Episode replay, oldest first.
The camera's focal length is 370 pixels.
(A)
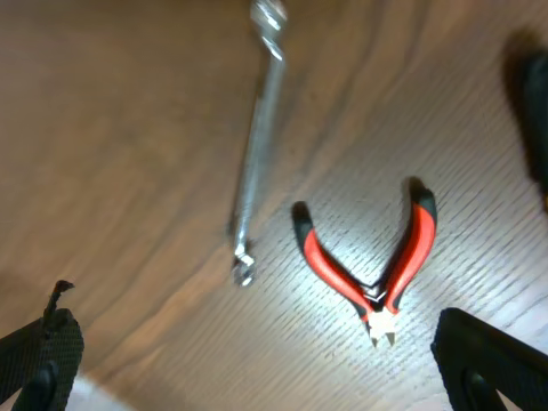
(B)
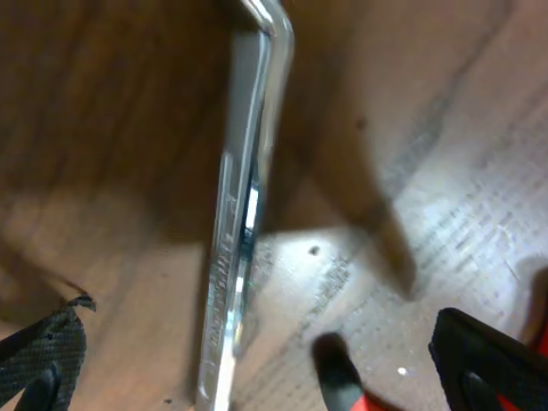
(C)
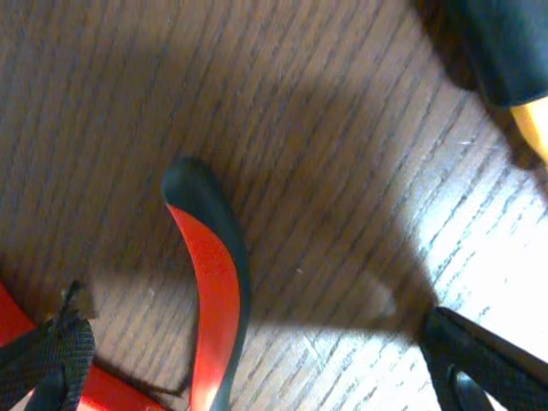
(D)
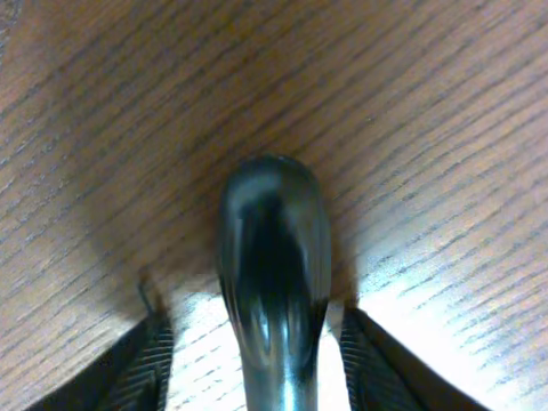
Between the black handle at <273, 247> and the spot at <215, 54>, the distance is 4.0 centimeters.
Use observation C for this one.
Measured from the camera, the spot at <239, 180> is 9.0 centimeters away.
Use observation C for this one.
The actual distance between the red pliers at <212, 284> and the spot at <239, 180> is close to 2.6 centimeters.
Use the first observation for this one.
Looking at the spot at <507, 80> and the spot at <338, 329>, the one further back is the spot at <338, 329>.
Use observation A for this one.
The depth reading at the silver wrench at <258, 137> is 21.5 centimeters.
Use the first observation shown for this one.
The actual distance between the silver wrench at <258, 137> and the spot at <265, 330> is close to 13.4 centimeters.
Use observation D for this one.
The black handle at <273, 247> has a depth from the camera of 7.3 centimeters.
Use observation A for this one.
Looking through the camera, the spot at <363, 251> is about 23.7 centimeters away.
